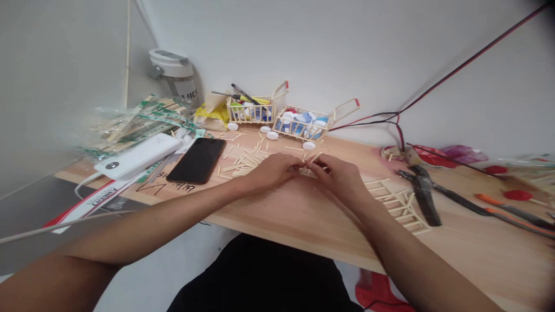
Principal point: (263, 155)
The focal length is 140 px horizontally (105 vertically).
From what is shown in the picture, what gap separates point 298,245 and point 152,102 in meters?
0.492

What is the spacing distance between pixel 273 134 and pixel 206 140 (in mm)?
178

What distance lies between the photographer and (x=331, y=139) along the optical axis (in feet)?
1.411

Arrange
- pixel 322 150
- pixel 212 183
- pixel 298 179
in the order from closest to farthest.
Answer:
pixel 212 183, pixel 298 179, pixel 322 150

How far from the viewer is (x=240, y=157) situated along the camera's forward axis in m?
0.338

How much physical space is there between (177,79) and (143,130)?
22.1 centimetres

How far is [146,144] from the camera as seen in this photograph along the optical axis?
0.969 feet

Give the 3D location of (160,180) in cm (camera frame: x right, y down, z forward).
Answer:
(-20.6, 6.6, 27.5)

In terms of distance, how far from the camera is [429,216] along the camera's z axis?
273mm

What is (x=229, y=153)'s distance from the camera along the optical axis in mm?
344

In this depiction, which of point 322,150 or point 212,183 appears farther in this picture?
point 322,150

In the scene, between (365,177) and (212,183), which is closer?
(212,183)

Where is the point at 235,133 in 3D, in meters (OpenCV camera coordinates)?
(-0.080, -0.086, 0.397)

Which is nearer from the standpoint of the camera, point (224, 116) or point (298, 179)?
point (298, 179)

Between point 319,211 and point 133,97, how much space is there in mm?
522

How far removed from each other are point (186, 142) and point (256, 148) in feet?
0.576

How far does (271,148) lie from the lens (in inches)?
14.61

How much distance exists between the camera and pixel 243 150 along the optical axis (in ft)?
1.166

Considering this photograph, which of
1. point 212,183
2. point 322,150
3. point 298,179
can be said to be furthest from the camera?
point 322,150

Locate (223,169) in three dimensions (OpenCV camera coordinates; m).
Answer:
(-0.090, 0.040, 0.308)

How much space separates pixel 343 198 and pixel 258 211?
147 mm

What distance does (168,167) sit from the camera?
11.69 inches

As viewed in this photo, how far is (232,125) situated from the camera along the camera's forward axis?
391mm
